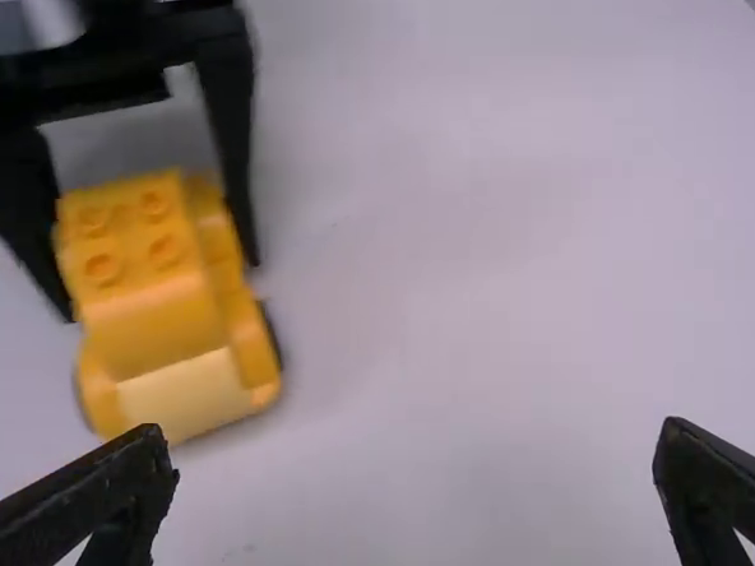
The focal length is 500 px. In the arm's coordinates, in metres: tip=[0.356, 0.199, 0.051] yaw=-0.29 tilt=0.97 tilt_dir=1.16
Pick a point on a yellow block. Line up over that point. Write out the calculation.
Yellow block: at (176, 352)
Going straight down, the gripper lands at: (372, 491)
Gap right in the picture ~ -0.062 m
Gap up in the picture ~ 0.034 m
Picture right, in the arm's axes = (cos(yaw), sin(yaw)) = (cos(-0.29), sin(-0.29)) = (0.958, -0.286)
Picture up, in the arm's axes = (-sin(yaw), cos(yaw)) = (0.286, 0.958)
Move = gap right * picture right + gap up * picture up = -0.062 * (0.958, -0.286) + 0.034 * (0.286, 0.958) = (-0.050, 0.050) m
New position = tip + move = (0.356, 0.199) + (-0.050, 0.050) = (0.306, 0.249) m
Distance to move = sqrt((-0.050)**2 + 0.050**2) = 0.071 m
Lined up before the move (within 0.02 m)? 0.071 >= 0.02, so no
